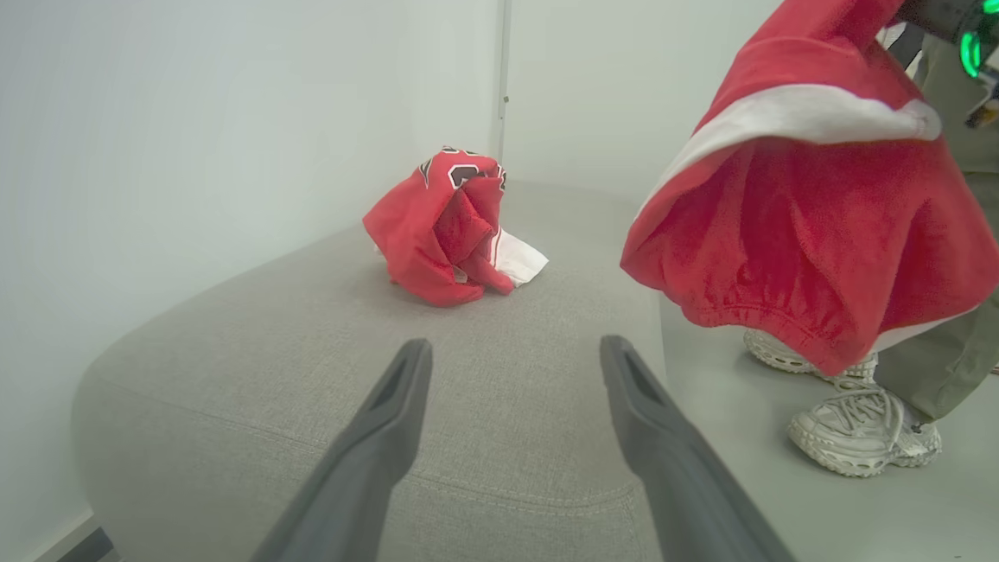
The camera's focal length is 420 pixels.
Input: What's the actual width across the clothing seen at (451,253), in inches? Leave out the unit.
Output: 4.9
Input: Give me the depth of the clothing seen at (451,253). (Unit: inches) Leave out the unit.
Output: 16.4
Input: What's nearer the camera in this picture, the garment seen at (932,370) or the grey seat seen at (221,396)?
Output: grey seat
